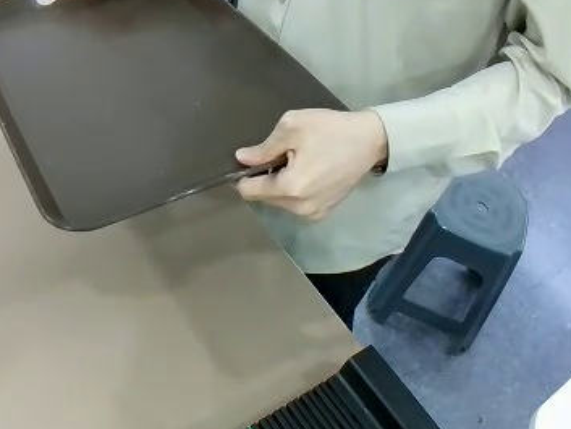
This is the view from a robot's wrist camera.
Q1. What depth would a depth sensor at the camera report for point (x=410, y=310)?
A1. 62.0 inches

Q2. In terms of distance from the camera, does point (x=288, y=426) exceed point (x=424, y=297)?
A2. Nope

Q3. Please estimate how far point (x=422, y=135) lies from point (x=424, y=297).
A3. 49.3 inches

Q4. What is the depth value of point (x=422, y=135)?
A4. 19.0 inches

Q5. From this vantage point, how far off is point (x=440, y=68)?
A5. 22.3 inches

